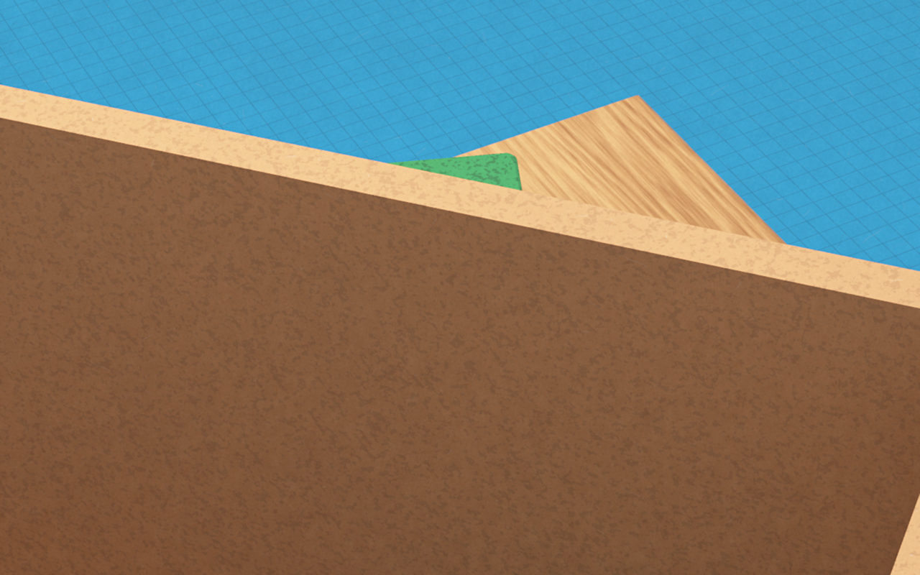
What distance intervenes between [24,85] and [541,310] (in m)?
1.72

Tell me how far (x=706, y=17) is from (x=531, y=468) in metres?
1.71

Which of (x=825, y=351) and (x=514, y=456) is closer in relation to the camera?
(x=825, y=351)

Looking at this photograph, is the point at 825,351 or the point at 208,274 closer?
the point at 825,351

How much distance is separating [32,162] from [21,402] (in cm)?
7.0

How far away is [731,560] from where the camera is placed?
1.661 ft

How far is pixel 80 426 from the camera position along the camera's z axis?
0.56 meters

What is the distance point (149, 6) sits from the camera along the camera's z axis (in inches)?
88.09

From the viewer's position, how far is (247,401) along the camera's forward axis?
0.53m

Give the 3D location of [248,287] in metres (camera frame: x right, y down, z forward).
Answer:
(-0.042, 0.000, 0.510)

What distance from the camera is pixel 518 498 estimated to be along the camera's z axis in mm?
518

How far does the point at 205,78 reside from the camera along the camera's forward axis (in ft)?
7.05

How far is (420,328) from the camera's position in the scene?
499mm

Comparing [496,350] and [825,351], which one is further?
[496,350]

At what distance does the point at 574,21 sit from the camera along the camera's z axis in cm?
219.0

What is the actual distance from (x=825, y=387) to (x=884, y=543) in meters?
0.04

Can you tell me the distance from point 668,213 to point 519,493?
9.60 inches

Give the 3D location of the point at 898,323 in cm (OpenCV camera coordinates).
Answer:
(7.7, 0.6, 45.3)

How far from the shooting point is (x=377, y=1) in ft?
7.31

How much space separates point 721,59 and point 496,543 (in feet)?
5.38

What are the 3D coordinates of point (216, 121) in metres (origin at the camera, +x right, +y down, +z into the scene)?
(-0.199, -0.136, 2.101)
